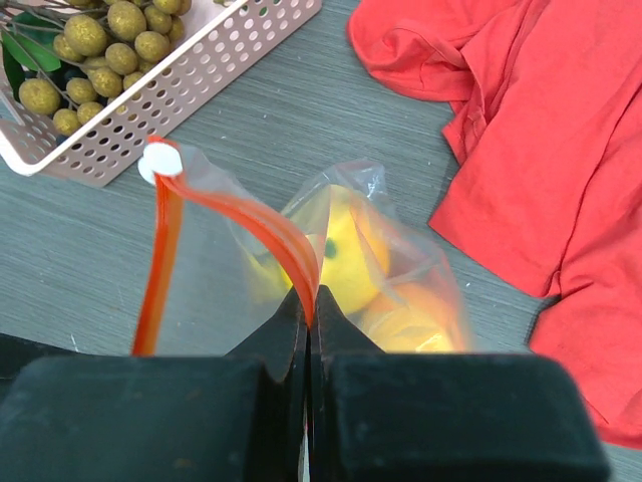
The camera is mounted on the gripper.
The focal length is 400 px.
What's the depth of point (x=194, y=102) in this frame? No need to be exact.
About 35 centimeters
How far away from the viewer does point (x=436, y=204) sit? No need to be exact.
About 33 centimeters
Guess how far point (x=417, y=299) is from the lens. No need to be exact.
About 29 centimeters
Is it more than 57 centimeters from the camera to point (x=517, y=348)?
No
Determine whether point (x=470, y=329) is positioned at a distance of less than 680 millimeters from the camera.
Yes
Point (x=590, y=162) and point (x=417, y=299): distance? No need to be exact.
About 18 centimeters
